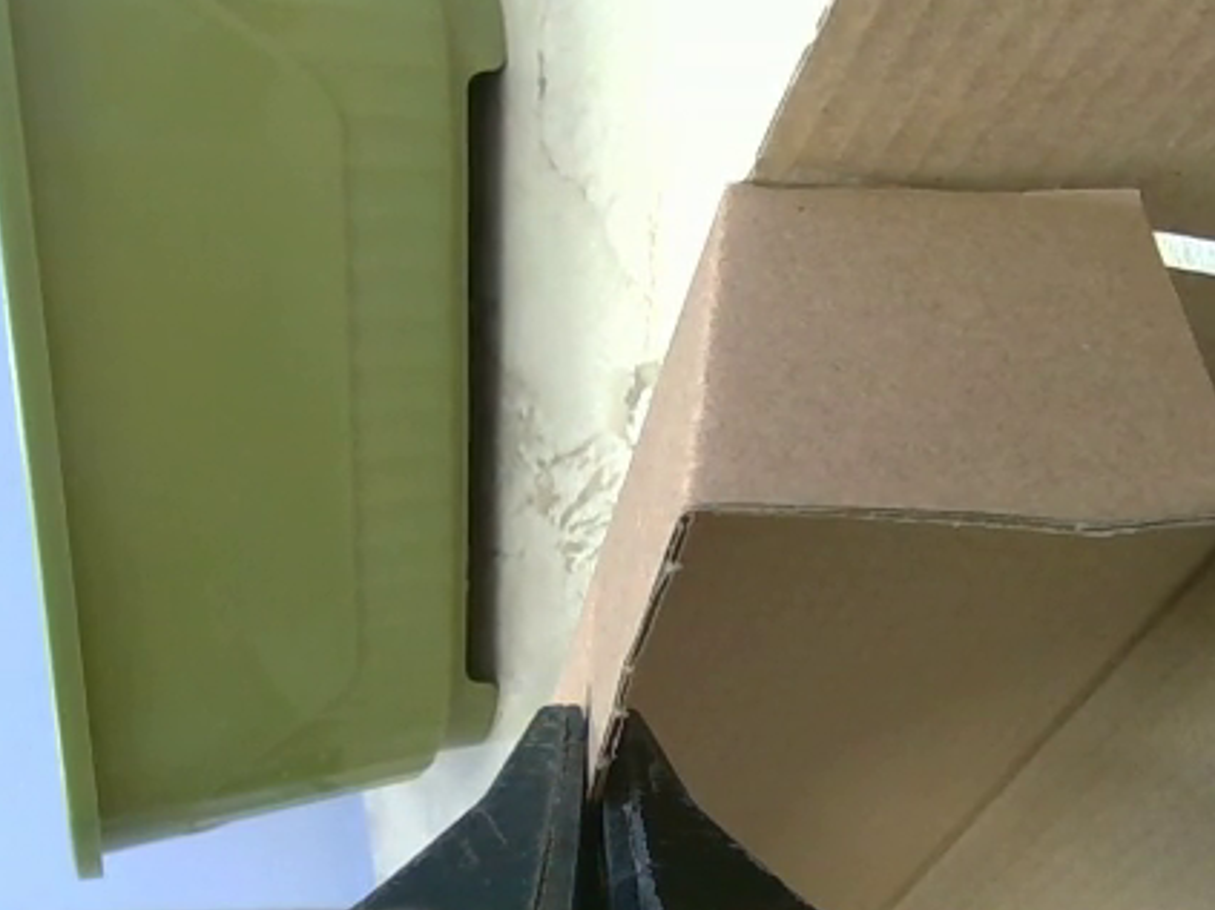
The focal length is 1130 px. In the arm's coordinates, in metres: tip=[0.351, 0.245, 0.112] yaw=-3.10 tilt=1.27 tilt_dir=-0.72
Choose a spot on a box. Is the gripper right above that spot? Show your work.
Box: at (949, 610)
Going straight down, the gripper lands at: (892, 698)
Error right in the image: about 0.009 m
Error up in the image: about 0.015 m
Image right, in the arm's axes = (cos(yaw), sin(yaw)) = (cos(-3.10), sin(-3.10)) = (-0.999, -0.042)
Image up, in the arm's axes = (-sin(yaw), cos(yaw)) = (0.042, -0.999)
Move = error right * image right + error up * image up = 0.009 * (-0.999, -0.042) + 0.015 * (0.042, -0.999) = (-0.008, -0.015) m
Target = tip + move = (0.351, 0.245) + (-0.008, -0.015) = (0.343, 0.230) m
Length of the move = sqrt((-0.008)^2 + (-0.015)^2) = 0.017 m
Lined up (within 0.02 m)? 0.017 < 0.02, so yes
